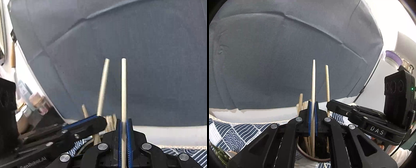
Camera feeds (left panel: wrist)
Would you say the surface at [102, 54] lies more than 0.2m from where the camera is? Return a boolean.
true
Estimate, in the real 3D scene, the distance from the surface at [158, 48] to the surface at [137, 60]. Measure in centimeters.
about 4.8cm
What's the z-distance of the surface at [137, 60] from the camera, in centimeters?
about 22.3cm
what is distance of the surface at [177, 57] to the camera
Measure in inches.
about 7.1in
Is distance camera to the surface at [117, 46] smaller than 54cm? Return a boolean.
true
